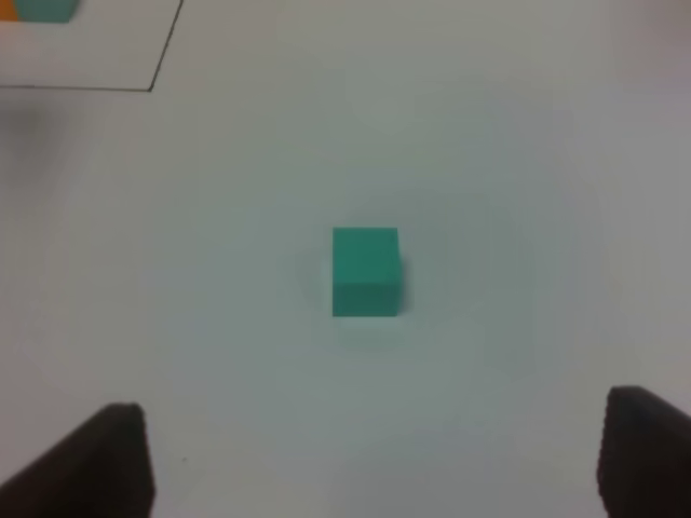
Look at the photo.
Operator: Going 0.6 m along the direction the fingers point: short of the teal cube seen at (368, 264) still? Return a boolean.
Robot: False
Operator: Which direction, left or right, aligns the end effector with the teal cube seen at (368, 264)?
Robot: right
